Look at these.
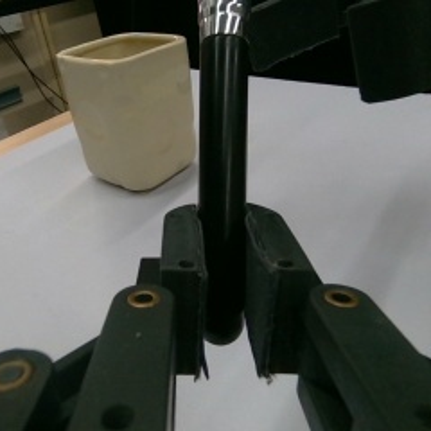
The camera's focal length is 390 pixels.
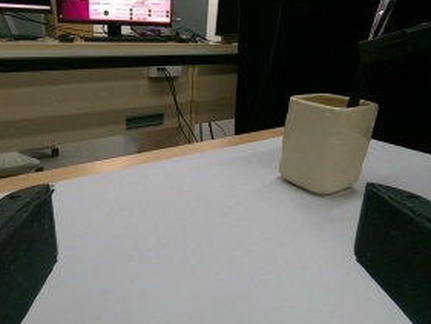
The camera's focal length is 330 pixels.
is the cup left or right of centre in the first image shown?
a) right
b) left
b

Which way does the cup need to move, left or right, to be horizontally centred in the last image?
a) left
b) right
a

